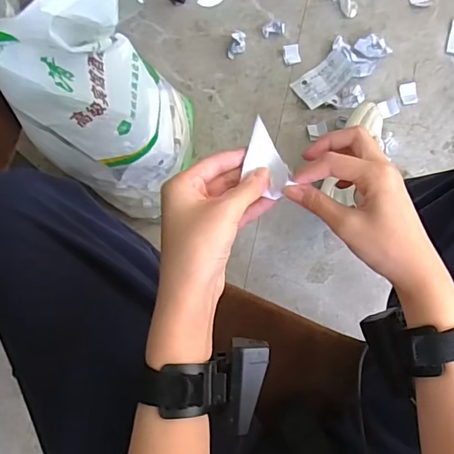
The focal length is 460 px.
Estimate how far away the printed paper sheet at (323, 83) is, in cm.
96.3
